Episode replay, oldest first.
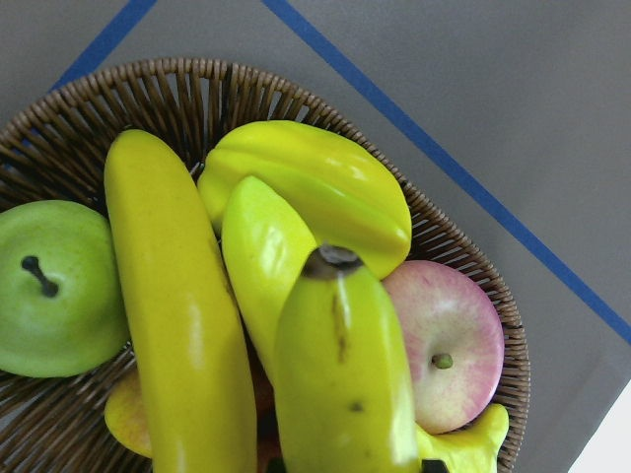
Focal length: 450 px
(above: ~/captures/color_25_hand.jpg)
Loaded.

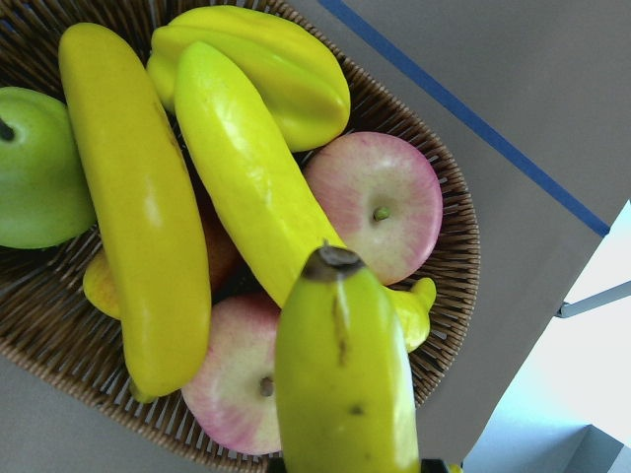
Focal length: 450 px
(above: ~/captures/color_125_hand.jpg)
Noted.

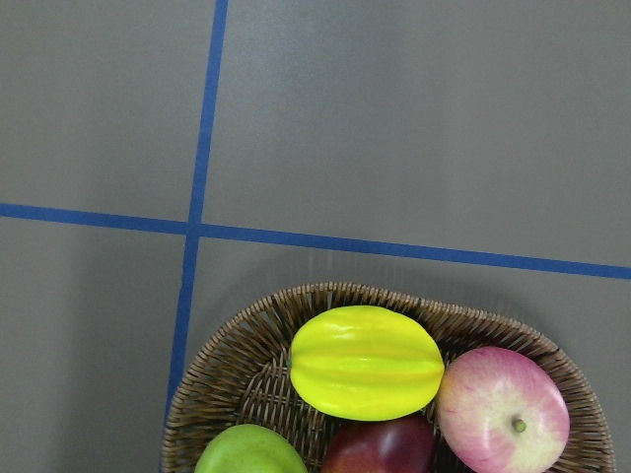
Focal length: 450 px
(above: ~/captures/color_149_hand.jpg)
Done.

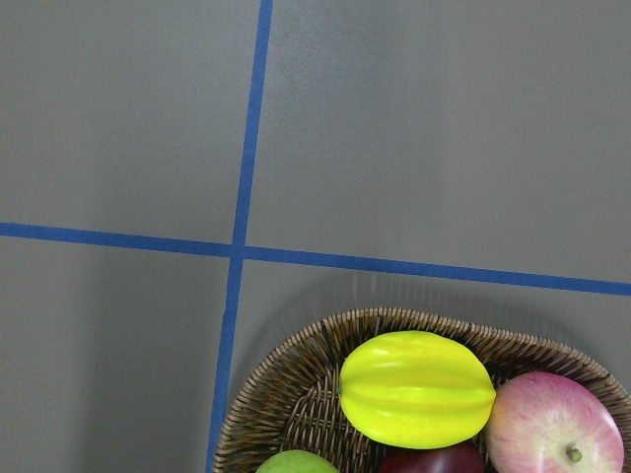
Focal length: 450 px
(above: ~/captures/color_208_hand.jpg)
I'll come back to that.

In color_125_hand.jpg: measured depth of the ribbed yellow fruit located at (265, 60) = 21.1 centimetres
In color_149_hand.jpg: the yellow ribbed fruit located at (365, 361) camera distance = 28.8 centimetres
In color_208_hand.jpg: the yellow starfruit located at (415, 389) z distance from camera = 28.6 centimetres
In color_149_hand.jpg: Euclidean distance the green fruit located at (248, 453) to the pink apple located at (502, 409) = 15.8 centimetres
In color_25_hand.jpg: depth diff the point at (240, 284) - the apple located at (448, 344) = -3.6 centimetres
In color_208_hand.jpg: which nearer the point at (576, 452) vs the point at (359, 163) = the point at (576, 452)
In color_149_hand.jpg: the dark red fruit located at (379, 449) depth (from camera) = 28.9 centimetres
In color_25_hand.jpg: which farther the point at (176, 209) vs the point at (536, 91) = the point at (536, 91)
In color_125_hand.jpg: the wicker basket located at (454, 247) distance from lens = 28.4 centimetres
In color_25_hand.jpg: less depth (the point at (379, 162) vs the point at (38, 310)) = the point at (38, 310)
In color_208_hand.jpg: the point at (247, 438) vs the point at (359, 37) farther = the point at (359, 37)
